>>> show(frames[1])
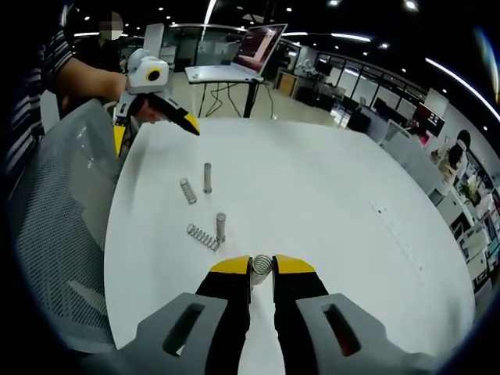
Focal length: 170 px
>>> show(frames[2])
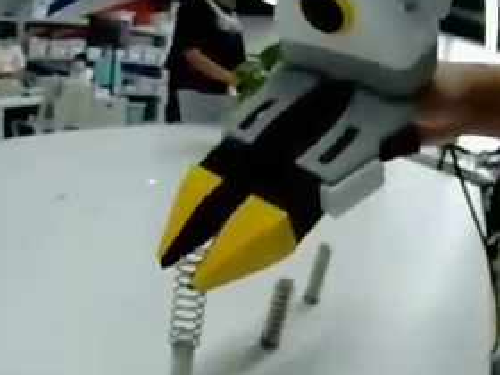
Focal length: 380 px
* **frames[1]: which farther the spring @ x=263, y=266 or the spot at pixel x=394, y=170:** The spot at pixel x=394, y=170
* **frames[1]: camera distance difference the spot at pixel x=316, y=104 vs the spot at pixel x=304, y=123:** 3932 mm
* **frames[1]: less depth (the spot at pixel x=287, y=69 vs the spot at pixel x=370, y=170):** The spot at pixel x=370, y=170
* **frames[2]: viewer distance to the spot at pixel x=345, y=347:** 286 mm
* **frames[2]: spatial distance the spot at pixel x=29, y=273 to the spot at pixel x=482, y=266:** 652 mm
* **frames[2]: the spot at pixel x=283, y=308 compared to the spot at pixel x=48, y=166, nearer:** The spot at pixel x=283, y=308
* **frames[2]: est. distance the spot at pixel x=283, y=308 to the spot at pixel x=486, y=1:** 4558 mm
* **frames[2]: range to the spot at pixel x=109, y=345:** 242 mm
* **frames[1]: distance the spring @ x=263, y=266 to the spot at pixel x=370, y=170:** 605 mm
